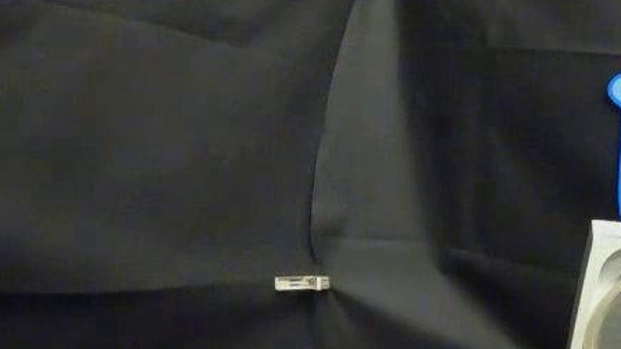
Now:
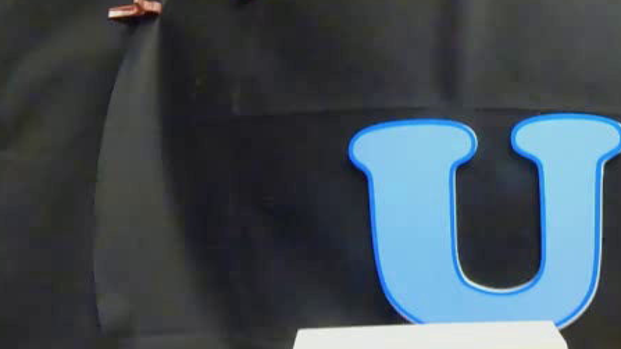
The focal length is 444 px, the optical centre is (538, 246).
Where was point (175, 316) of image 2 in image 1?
[389, 223]
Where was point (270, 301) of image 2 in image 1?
[494, 217]
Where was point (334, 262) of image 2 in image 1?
[570, 186]
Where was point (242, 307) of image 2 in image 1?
[462, 221]
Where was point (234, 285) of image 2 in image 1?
[460, 201]
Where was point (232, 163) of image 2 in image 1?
[480, 90]
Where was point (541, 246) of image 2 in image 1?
out of view
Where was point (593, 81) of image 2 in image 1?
out of view
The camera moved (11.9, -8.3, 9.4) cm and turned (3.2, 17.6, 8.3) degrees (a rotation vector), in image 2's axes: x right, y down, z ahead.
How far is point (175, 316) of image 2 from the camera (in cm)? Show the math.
Same point in image 1: (389, 223)
Lens distortion: too large to triangulate
Estimated depth ≈ 54.5 cm
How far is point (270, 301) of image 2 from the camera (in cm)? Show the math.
Same point in image 1: (494, 217)
Lens distortion: too large to triangulate
Estimated depth ≈ 59.0 cm
